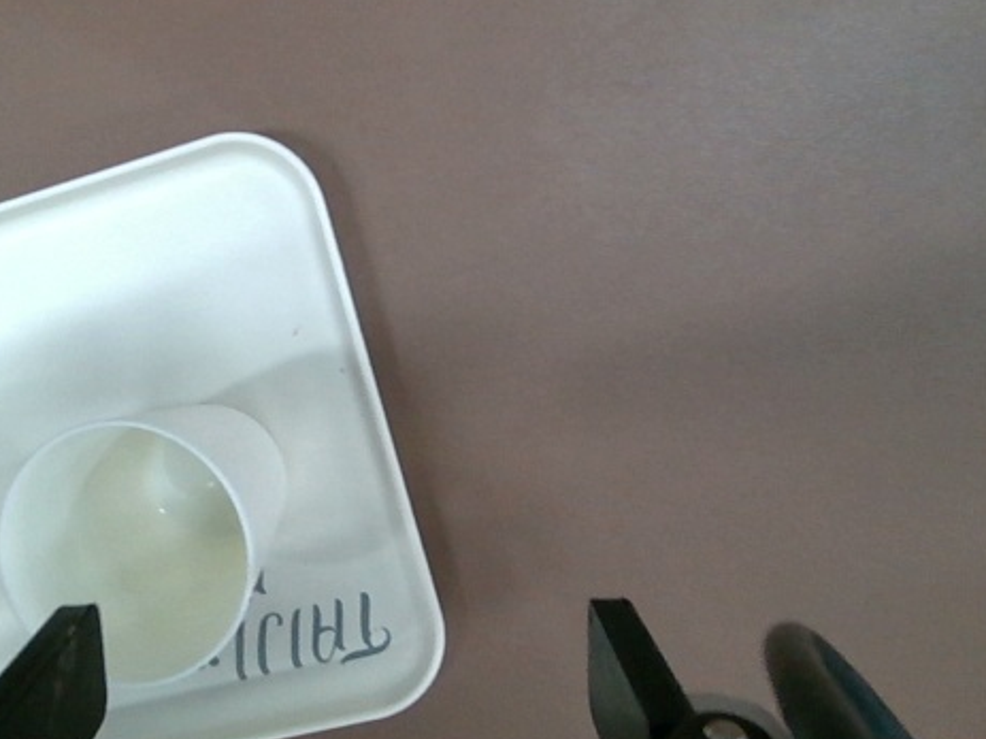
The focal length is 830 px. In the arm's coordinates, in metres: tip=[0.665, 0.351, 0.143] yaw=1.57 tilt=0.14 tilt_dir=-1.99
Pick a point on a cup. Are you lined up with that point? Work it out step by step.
Cup: at (145, 514)
Going straight down, the gripper lands at: (415, 451)
Gap right in the image: about -0.104 m
Gap up in the image: about -0.025 m
Image right, in the arm's axes = (cos(yaw), sin(yaw)) = (cos(1.57), sin(1.57)) = (0.001, 1.000)
Image up, in the arm's axes = (-sin(yaw), cos(yaw)) = (-1.000, 0.001)
Move = gap right * image right + gap up * image up = -0.104 * (0.001, 1.000) + (-0.025) * (-1.000, 0.001) = (0.025, -0.104) m
Target = tip + move = (0.665, 0.351) + (0.025, -0.104) = (0.690, 0.247) m
Distance to move = sqrt(0.025^2 + (-0.104)^2) = 0.107 m
Lined up (within 0.02 m)? 0.107 >= 0.02, so no
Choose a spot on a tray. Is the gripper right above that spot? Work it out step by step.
Tray: at (173, 277)
Going straight down, the gripper lands at: (415, 451)
Gap right in the image: about -0.089 m
Gap up in the image: about 0.065 m
Image right, in the arm's axes = (cos(yaw), sin(yaw)) = (cos(1.57), sin(1.57)) = (0.001, 1.000)
Image up, in the arm's axes = (-sin(yaw), cos(yaw)) = (-1.000, 0.001)
Move = gap right * image right + gap up * image up = -0.089 * (0.001, 1.000) + 0.065 * (-1.000, 0.001) = (-0.065, -0.089) m
Target = tip + move = (0.665, 0.351) + (-0.065, -0.089) = (0.600, 0.262) m
Distance to move = sqrt((-0.065)^2 + (-0.089)^2) = 0.110 m
Lined up (within 0.02 m)? 0.110 >= 0.02, so no
